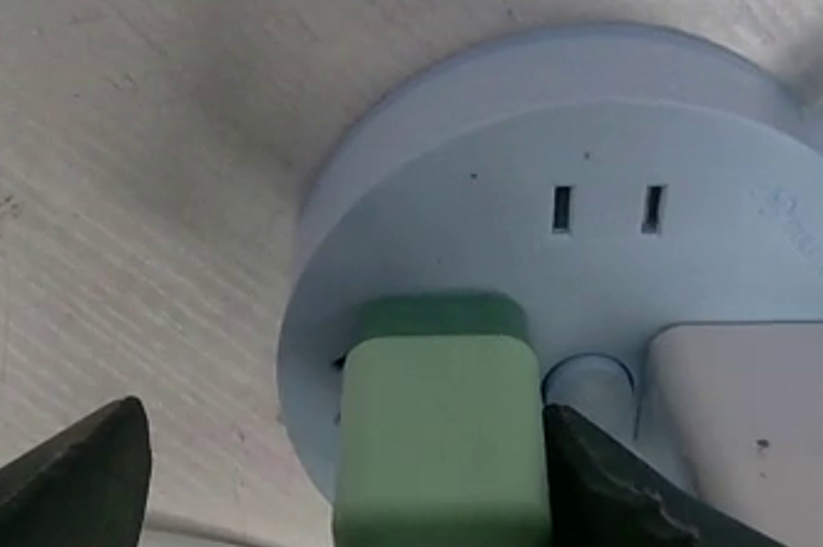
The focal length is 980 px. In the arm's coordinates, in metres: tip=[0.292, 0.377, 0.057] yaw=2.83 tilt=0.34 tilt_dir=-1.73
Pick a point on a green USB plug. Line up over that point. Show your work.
Green USB plug: pixel (443, 520)
Going straight down, the gripper lands at: (345, 390)
Offset right in the picture ≈ 0.015 m
Offset up in the picture ≈ 0.014 m (measured parallel to the ground, though from here the point appears below the landing spot)
Picture right, in the arm's axes = (cos(yaw), sin(yaw)) = (cos(2.83), sin(2.83)) = (-0.952, 0.307)
Picture up, in the arm's axes = (-sin(yaw), cos(yaw)) = (-0.307, -0.952)
Move = offset right × picture right + offset up × picture up = 0.015 × (-0.952, 0.307) + 0.014 × (-0.307, -0.952) = (-0.019, -0.009) m
Target = tip + move = (0.292, 0.377) + (-0.019, -0.009) = (0.273, 0.368) m
Length of the move = √((-0.019)² + (-0.009)²) = 0.021 m
Already lined up (within 0.02 m)? 0.021 ≥ 0.02, so no
